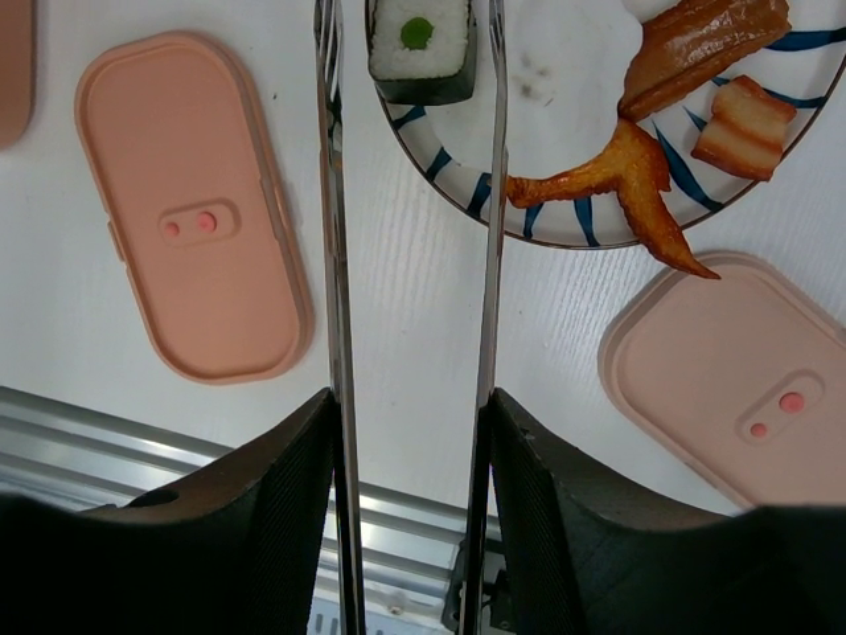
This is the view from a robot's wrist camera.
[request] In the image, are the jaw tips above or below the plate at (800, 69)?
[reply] below
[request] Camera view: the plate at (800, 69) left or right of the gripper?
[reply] right
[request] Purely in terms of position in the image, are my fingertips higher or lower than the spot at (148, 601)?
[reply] higher
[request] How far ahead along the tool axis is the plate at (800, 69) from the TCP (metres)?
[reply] 0.141 metres
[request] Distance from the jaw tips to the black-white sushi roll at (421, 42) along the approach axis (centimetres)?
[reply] 14.2 centimetres
